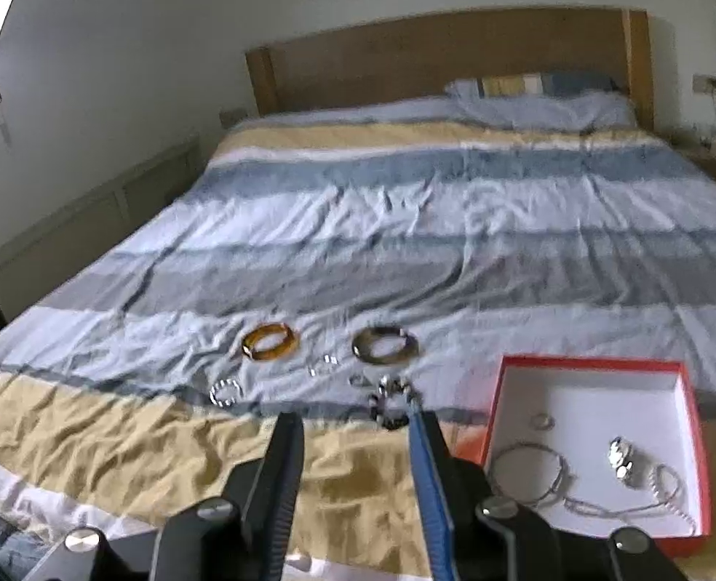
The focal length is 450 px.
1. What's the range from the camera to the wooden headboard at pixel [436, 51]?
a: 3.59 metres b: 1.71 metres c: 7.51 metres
b
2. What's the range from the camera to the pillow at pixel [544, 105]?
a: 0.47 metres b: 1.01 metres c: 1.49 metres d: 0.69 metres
c
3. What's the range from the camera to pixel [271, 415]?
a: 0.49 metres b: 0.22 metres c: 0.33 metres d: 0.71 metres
a
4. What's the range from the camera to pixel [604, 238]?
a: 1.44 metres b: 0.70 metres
b
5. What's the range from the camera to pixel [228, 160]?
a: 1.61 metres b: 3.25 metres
a
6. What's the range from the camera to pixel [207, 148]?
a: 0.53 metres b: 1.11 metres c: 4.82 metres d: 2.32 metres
d
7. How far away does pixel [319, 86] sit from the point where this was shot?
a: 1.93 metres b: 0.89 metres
a
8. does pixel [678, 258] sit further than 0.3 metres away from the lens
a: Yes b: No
a
